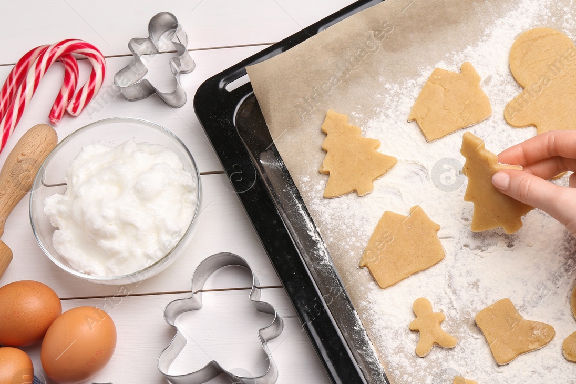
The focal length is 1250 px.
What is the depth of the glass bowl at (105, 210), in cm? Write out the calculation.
Edges: (30, 201), (201, 201)
Physical size across the view ~ 13.5 cm
Size in the image = 201 - 30 = 171 px
Depth = focal length * physical size / size in the image = 1250 * 13.5 / 171 = 98.7 cm
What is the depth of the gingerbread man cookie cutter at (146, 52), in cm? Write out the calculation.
Edges: (170, 12), (170, 106)
Physical size across the view ~ 7.5 cm
Size in the image = 106 - 12 = 94 px
Depth = focal length * physical size / size in the image = 1250 * 7.5 / 94 = 99.7 cm
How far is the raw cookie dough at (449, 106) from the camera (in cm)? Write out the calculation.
Edges: (407, 120), (481, 89)
Physical size across the view ~ 6.2 cm
Size in the image = sqrt((481 - 407)**2 + (120 - 89)**2) = 80 px
Depth = focal length * physical size / size in the image = 1250 * 6.2 / 80 = 96.9 cm
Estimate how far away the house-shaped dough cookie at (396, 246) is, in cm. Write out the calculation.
Edges: (358, 264), (438, 224)
Physical size across the view ~ 6.8 cm
Size in the image = sqrt((438 - 358)**2 + (264 - 224)**2) = 89 px
Depth = focal length * physical size / size in the image = 1250 * 6.8 / 89 = 95.5 cm
